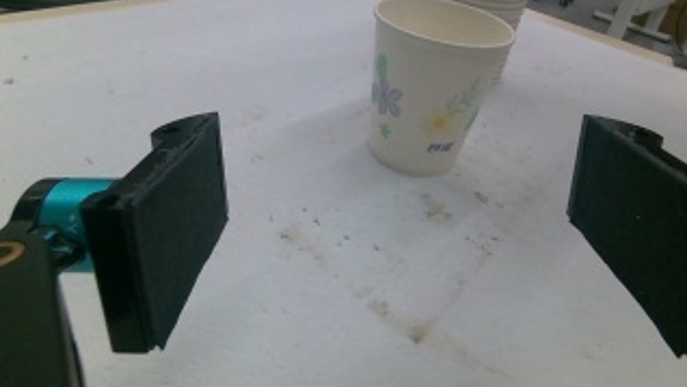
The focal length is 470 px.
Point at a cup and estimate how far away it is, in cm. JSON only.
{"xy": [424, 87], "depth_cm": 22.5}
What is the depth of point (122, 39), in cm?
35.1
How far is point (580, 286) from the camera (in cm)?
20.8
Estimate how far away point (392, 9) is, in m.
0.255
